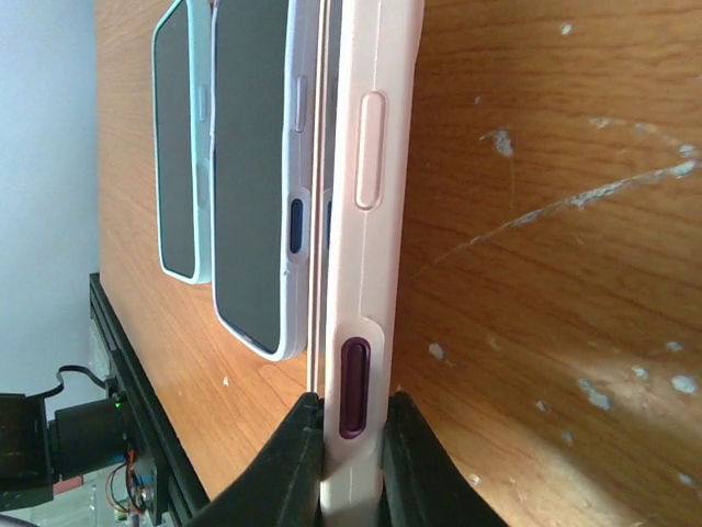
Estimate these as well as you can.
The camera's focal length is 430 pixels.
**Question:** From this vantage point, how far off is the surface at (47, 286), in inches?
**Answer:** around 24.1 in

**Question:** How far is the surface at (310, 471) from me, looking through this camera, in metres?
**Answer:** around 0.068 m

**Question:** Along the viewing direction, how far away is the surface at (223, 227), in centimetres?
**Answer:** around 19.5 cm

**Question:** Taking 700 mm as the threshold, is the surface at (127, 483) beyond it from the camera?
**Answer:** no

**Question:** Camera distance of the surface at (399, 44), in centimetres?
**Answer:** around 6.5 cm

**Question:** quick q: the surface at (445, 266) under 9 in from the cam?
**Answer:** yes

